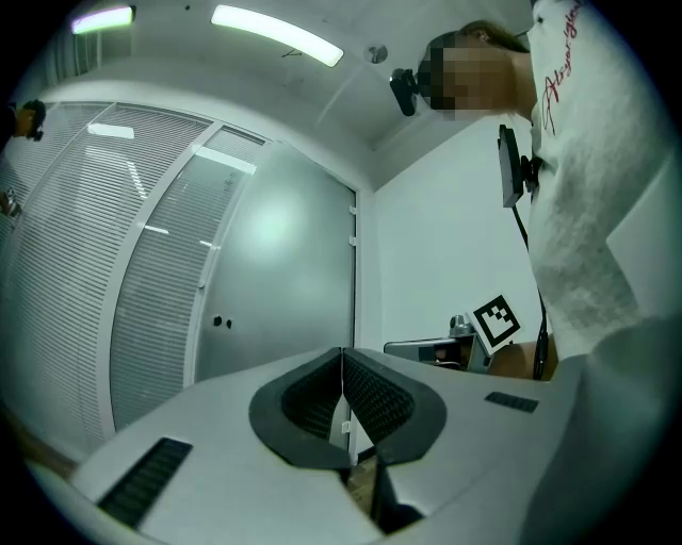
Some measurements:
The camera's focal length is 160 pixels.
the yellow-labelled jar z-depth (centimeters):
no yellow-labelled jar visible
viewer distance to the spot at pixel (388, 296) (centimeters):
115.0
